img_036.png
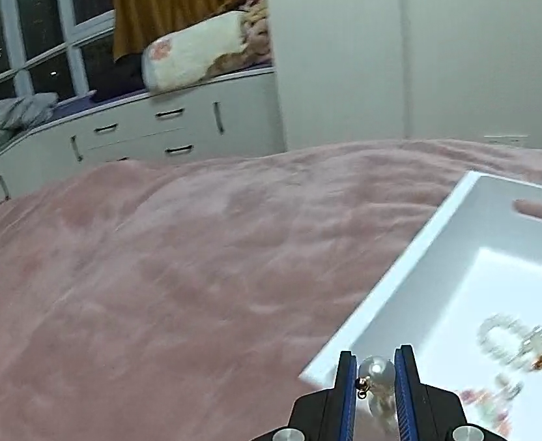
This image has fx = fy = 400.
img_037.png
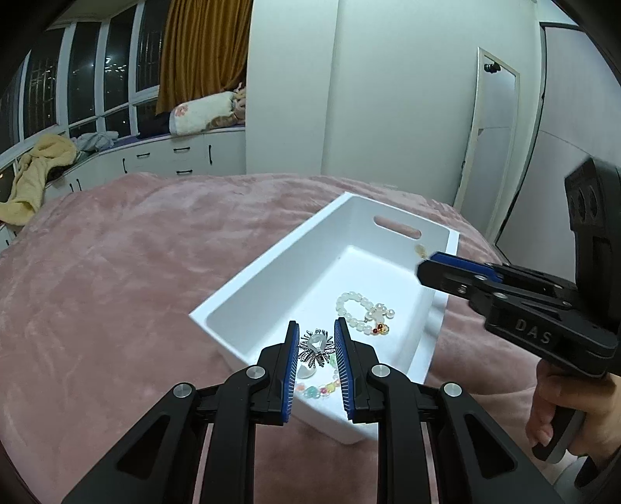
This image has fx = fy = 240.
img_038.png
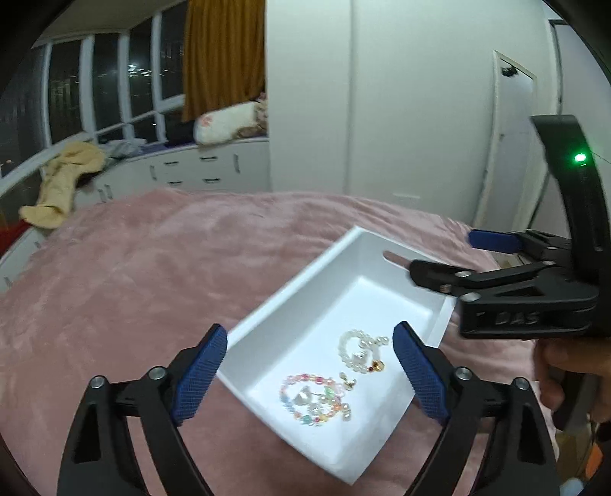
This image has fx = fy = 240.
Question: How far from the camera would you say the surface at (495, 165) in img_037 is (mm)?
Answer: 1245 mm

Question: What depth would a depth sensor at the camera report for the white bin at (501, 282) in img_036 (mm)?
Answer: 366 mm

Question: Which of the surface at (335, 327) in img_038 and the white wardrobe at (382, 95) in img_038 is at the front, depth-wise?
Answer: the surface at (335, 327) in img_038

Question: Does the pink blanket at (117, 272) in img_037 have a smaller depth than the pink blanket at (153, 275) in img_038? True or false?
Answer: true

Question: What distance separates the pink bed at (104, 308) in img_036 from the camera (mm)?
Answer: 454 mm

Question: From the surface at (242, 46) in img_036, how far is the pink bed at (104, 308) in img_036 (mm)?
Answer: 1252 mm

